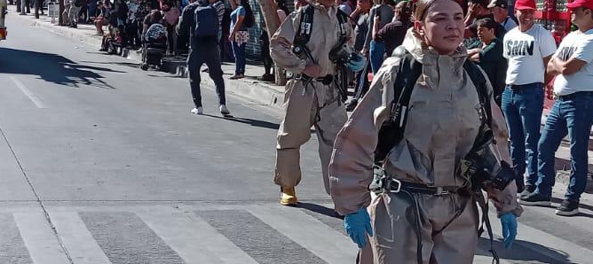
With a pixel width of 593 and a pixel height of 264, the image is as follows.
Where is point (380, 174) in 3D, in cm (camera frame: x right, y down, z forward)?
(35, 17, 417)

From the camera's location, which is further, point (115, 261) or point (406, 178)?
point (115, 261)

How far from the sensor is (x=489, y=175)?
13.4ft

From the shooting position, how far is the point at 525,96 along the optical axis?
911 centimetres

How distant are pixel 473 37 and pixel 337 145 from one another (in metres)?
5.63

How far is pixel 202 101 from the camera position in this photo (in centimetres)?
1615

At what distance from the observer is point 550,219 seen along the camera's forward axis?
8493mm

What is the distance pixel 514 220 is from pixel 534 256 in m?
2.84

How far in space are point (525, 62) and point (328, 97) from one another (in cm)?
193

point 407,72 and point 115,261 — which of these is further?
point 115,261

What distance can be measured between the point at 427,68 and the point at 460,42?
0.19 meters

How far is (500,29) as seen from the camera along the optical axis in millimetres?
9939

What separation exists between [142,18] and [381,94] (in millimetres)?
23845

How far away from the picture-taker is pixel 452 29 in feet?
13.3

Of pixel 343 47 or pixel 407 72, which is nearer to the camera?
pixel 407 72

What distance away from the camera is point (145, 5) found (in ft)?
91.9

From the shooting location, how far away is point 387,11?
15.1 metres

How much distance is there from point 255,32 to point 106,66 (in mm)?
5420

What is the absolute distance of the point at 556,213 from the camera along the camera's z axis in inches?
344

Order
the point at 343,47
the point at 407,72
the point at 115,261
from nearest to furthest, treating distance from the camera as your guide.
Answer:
the point at 407,72 → the point at 115,261 → the point at 343,47

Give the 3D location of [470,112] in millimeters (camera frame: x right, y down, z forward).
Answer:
(702, -77, 4080)

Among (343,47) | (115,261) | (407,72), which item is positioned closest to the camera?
(407,72)

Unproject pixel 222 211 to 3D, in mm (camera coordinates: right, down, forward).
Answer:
(-572, 620, 8083)
